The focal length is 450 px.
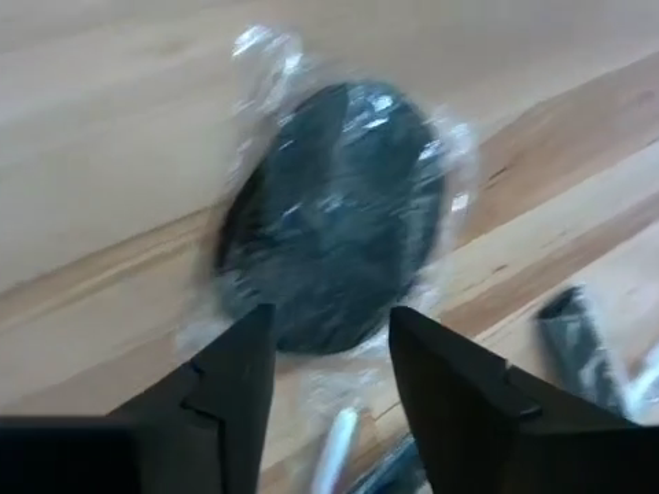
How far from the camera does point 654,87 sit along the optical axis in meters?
0.231

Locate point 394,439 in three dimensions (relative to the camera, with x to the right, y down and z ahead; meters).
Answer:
(0.028, 0.083, 0.193)

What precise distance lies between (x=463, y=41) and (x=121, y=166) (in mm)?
130

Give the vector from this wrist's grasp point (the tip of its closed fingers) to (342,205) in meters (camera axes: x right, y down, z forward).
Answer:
(0.004, -0.033, 0.034)

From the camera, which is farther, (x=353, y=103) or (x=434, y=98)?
(x=434, y=98)

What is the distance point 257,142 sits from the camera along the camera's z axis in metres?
0.138

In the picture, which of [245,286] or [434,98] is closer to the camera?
[245,286]

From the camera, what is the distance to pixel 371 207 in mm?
150

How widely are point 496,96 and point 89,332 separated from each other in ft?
0.560

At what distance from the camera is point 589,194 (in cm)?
22.4

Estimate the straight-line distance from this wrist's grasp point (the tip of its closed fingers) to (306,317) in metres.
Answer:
0.041

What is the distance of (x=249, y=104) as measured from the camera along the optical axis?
13.4 cm

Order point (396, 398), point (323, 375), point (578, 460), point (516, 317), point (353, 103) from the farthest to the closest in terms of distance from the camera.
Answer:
point (516, 317) → point (396, 398) → point (323, 375) → point (353, 103) → point (578, 460)

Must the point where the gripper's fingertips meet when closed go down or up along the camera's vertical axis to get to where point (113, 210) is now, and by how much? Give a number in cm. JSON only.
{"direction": "up", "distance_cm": 3.0}

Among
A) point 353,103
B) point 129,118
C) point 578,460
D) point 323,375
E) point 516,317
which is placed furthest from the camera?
point 516,317

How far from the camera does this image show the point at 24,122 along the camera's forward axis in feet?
0.349

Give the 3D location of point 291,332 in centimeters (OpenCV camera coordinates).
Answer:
(-1.3, 2.9, 14.9)

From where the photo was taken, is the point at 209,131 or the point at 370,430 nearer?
the point at 209,131

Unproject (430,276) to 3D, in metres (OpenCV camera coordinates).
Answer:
(0.040, 0.012, 0.184)

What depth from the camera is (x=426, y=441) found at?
8.3cm

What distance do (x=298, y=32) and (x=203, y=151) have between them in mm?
48

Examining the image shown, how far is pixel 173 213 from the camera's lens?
12.9cm

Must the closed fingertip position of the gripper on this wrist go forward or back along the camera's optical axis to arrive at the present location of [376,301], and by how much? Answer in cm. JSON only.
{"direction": "forward", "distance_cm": 5.2}

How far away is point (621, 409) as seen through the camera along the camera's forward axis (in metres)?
0.251

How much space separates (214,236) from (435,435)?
3.40 inches

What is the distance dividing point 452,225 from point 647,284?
0.511ft

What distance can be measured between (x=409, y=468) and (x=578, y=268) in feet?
0.425
